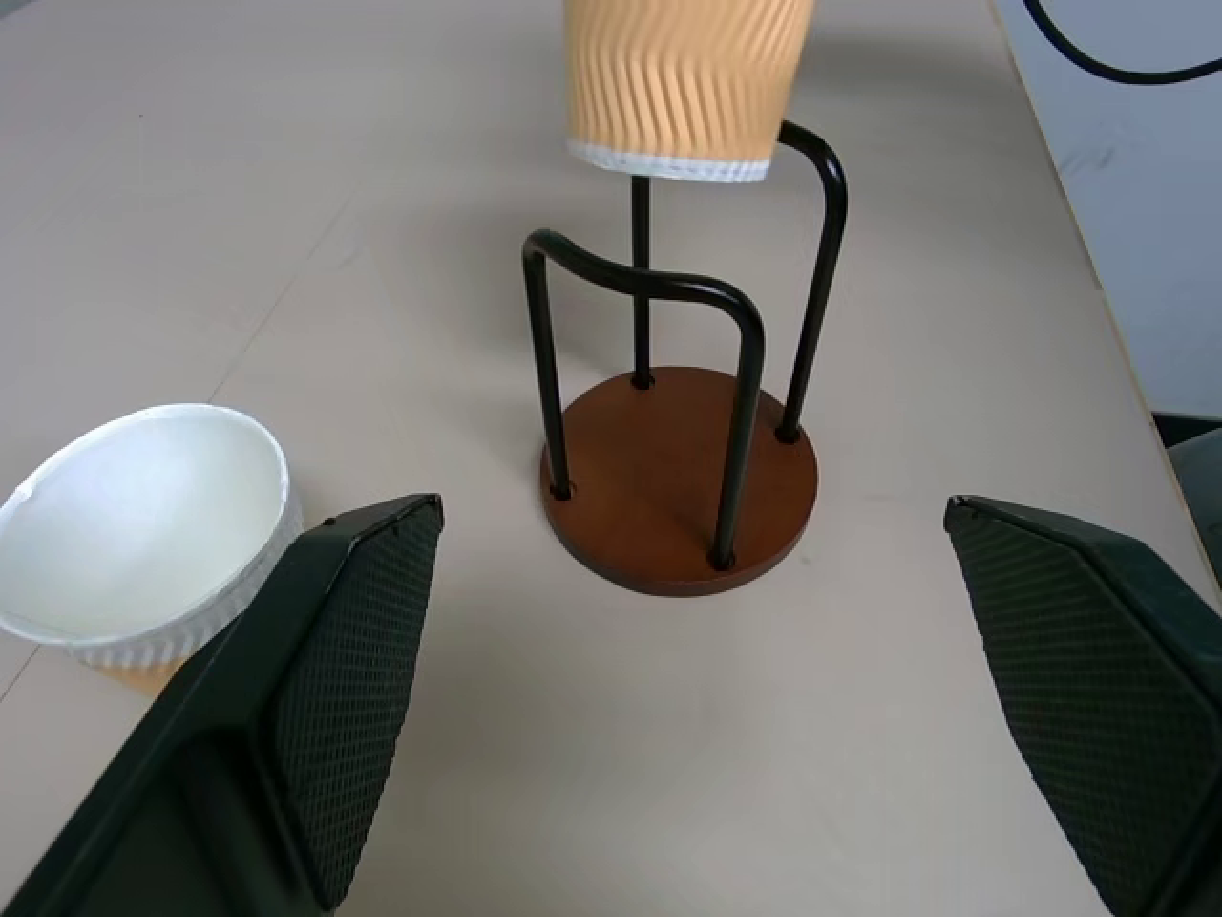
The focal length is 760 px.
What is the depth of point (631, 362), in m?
0.33
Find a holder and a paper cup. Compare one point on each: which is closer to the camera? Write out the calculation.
Holder: at (631, 478), depth ~ 27.6 cm
Paper cup: at (680, 85), depth ~ 16.8 cm
Comparison: 16.8 < 27.6
Closer to the camera: paper cup
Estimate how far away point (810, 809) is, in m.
0.21
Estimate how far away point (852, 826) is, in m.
0.21
